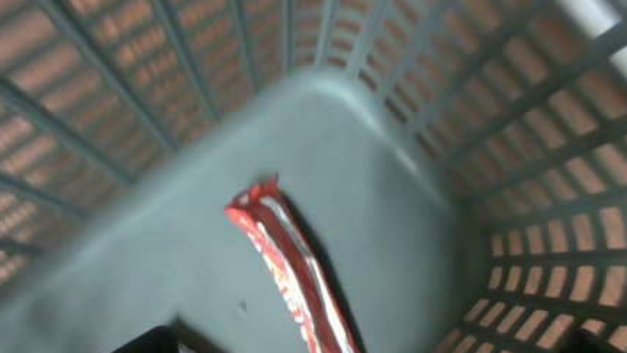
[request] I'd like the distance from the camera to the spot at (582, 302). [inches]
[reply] 10.0 in
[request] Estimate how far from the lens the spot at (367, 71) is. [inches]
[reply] 14.2 in
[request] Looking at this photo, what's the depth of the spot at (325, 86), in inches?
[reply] 15.5 in
